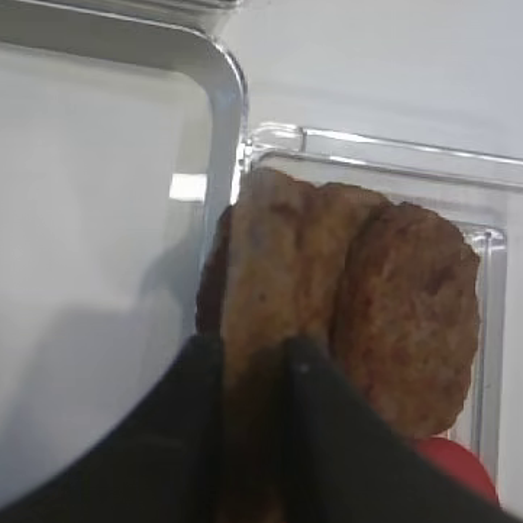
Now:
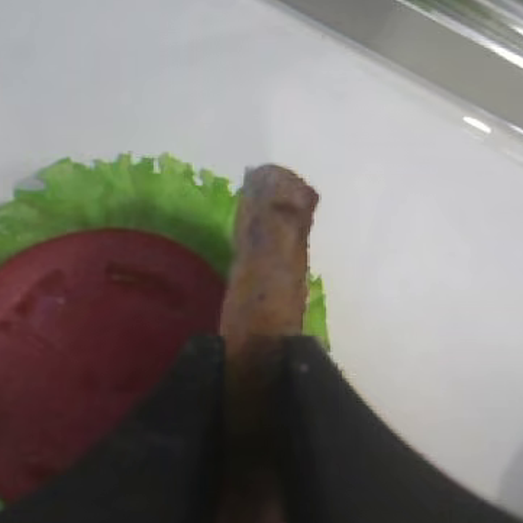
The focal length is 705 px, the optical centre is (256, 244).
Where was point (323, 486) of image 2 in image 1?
on the gripper
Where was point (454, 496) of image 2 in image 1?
on the gripper
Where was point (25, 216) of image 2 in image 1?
out of view
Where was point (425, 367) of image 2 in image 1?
[22, 276]
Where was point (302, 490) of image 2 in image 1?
on the gripper
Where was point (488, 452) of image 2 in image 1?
[101, 327]
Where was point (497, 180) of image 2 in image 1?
[39, 100]
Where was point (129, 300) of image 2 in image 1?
out of view
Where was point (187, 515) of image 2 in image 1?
on the gripper
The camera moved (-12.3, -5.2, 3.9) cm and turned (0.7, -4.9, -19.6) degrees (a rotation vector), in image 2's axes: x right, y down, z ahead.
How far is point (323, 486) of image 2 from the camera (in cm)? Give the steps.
In image 1: it moves with the camera, so can't triangulate
Depth: about 7.2 cm
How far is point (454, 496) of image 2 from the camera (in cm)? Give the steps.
In image 1: it moves with the camera, so can't triangulate
Depth: about 7.0 cm
